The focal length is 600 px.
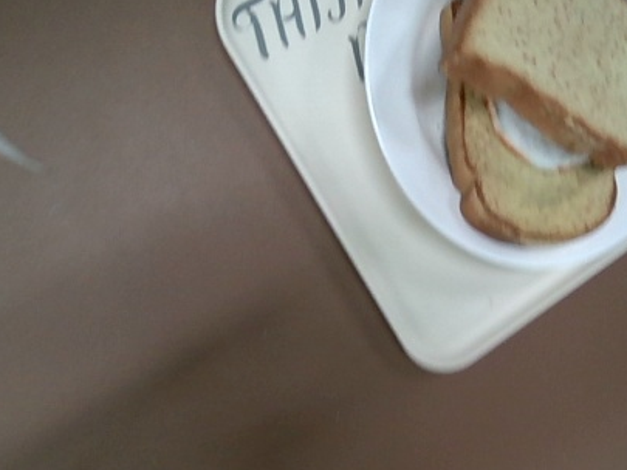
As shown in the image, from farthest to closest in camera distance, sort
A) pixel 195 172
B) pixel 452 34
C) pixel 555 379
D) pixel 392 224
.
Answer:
pixel 555 379 > pixel 392 224 > pixel 195 172 > pixel 452 34

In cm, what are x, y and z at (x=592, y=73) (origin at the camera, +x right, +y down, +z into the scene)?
(15.2, -8.8, 32.2)

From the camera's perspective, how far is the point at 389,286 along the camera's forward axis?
0.369 m

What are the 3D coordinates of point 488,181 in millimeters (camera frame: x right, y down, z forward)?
(101, -31, 344)

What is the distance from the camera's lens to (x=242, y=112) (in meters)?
0.351

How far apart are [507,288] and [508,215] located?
2.52 inches

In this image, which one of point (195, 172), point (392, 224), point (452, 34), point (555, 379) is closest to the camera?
point (452, 34)

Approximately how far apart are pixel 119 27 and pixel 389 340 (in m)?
0.232

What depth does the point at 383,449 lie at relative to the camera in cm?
37.0

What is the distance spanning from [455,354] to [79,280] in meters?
0.227

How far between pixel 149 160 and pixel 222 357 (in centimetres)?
11.7

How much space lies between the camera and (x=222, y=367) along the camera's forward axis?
349 mm

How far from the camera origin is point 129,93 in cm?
33.8

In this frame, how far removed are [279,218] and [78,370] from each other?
138mm

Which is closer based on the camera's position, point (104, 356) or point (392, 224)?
point (104, 356)

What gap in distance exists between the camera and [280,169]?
1.167 feet

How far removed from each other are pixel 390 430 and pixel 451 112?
20.0cm

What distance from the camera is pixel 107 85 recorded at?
0.335 metres

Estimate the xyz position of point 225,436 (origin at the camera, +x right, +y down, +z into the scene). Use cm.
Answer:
(-5.2, 11.9, 35.0)

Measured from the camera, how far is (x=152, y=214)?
340mm

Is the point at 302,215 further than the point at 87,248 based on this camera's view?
Yes

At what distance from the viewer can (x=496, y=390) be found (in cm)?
38.6
